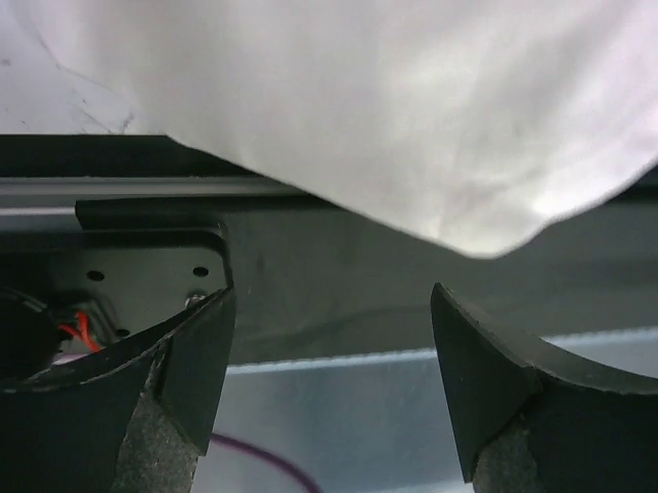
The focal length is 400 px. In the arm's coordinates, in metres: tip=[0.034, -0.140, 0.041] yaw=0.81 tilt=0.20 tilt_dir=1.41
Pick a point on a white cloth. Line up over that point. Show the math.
White cloth: pixel (467, 123)
Where the gripper would land: (317, 238)
Gap right in the image ≈ 0.056 m
Gap up in the image ≈ 0.048 m
Image right, in the arm's axes = (cos(yaw), sin(yaw)) = (cos(0.81), sin(0.81)) = (0.689, 0.724)
Image up, in the arm's axes = (-sin(yaw), cos(yaw)) = (-0.724, 0.689)
Move = gap right · image right + gap up · image up = 0.056 · (0.689, 0.724) + 0.048 · (-0.724, 0.689) = (0.004, 0.074) m
New position = tip + move = (0.034, -0.140) + (0.004, 0.074) = (0.038, -0.066) m
Distance to move = √(0.004² + 0.074²) = 0.074 m
Lined up already (within 0.02 m)? 0.074 ≥ 0.02, so no
